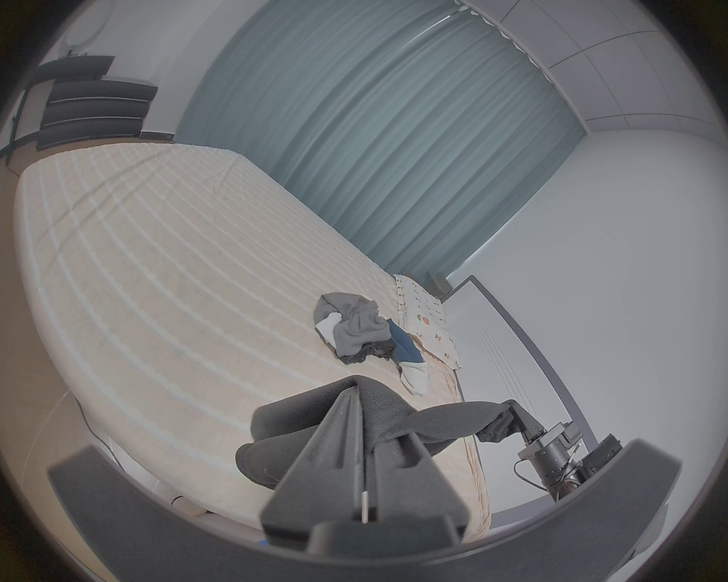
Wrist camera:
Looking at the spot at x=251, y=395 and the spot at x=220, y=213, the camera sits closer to the spot at x=251, y=395.
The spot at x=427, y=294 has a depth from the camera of 147cm.
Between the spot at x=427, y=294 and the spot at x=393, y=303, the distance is 47cm.
